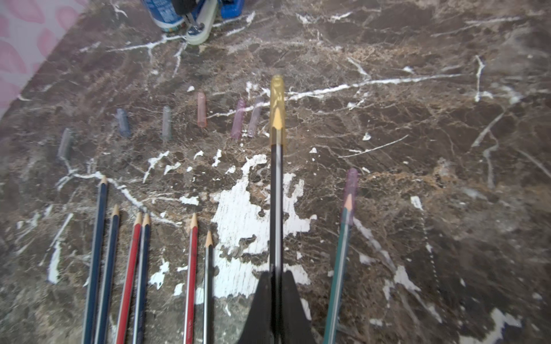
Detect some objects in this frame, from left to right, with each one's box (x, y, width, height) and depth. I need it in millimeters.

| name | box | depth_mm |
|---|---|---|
| dark blue pencil | [94, 205, 26, 139] | 199 |
| red pencil | [115, 212, 27, 132] | 166 |
| blue plastic object | [117, 108, 14, 29] | 253 |
| dark blue pencil | [133, 213, 18, 131] | 162 |
| red pencil | [183, 213, 15, 131] | 157 |
| purple pencil cap | [230, 98, 16, 42] | 220 |
| purple pencil cap | [247, 96, 17, 42] | 218 |
| green pencil | [323, 168, 35, 176] | 160 |
| purple pencil cap | [343, 168, 15, 50] | 172 |

